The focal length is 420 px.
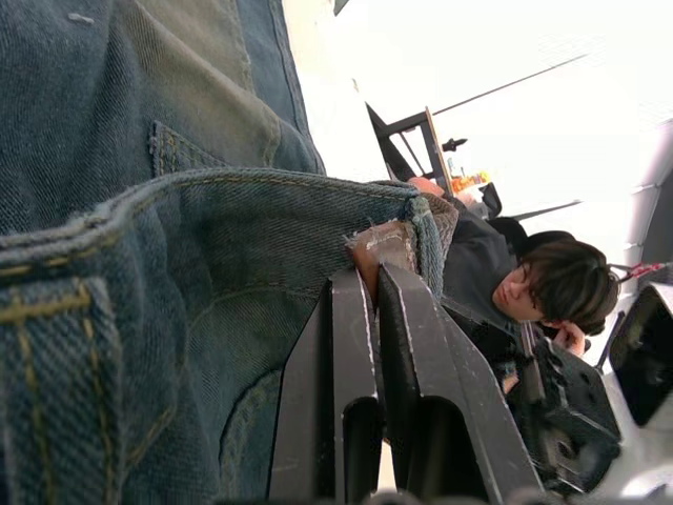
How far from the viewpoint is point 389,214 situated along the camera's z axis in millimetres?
117

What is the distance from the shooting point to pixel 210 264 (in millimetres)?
118

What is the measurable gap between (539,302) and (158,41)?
965 millimetres

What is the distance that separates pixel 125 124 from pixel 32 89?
2.6 centimetres

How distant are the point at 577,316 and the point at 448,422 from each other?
3.308 feet

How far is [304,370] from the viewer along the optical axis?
0.065 metres

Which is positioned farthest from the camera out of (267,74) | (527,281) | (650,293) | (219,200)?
(527,281)

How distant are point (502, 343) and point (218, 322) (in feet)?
0.413

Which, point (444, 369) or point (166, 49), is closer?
point (444, 369)

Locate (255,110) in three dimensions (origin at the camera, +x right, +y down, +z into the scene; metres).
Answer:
(-0.044, -0.076, 0.226)

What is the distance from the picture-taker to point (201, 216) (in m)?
0.112

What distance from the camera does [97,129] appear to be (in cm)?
11.9

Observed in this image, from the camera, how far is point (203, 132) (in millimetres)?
172

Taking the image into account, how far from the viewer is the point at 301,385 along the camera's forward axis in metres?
0.063

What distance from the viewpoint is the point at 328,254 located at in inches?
4.85

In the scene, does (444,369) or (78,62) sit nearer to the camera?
(444,369)

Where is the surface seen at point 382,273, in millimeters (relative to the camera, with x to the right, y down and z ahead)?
(11, 5, 95)

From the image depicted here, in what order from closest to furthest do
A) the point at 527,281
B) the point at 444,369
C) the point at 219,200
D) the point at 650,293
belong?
the point at 444,369 < the point at 219,200 < the point at 650,293 < the point at 527,281

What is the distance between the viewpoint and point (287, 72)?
31.1cm

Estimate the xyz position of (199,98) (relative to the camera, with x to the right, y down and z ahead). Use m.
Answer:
(-0.058, -0.065, 0.177)

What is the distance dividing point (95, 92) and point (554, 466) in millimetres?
191

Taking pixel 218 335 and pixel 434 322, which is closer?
pixel 434 322

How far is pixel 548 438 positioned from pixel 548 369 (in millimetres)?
26
